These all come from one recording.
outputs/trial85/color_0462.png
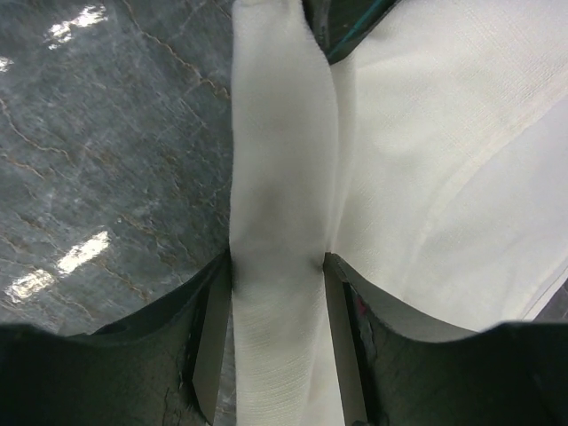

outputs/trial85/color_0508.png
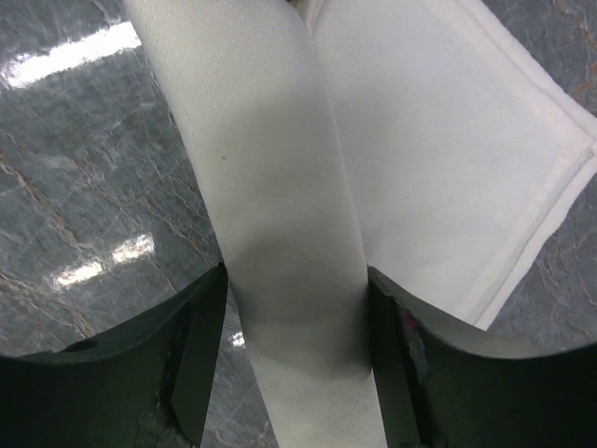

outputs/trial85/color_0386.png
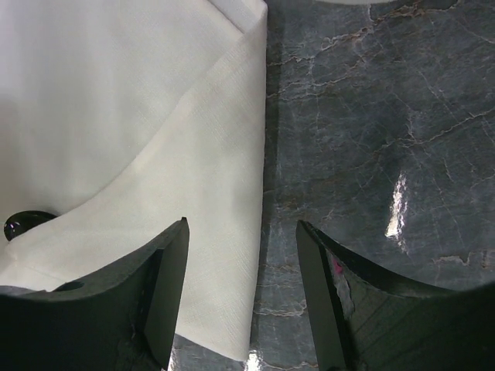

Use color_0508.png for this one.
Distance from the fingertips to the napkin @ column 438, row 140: 0.085m.
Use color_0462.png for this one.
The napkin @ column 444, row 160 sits 0.096m from the gripper's fingertips.
